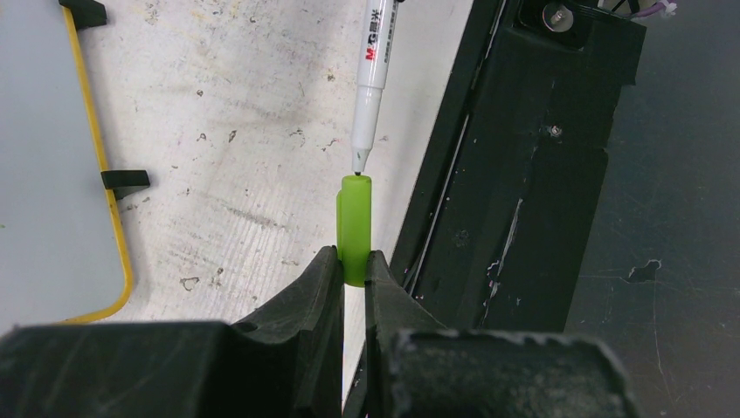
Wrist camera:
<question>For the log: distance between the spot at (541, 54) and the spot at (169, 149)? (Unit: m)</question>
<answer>0.335 meters</answer>
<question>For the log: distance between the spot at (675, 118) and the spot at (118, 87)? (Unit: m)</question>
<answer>0.496 meters</answer>
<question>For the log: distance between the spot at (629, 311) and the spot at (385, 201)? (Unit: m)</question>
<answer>0.239 meters</answer>
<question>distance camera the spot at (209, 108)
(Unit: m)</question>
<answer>0.309 meters</answer>
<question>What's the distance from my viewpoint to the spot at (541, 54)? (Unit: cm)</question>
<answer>34.8 centimeters</answer>
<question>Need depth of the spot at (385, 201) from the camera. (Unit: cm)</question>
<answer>31.8 centimeters</answer>
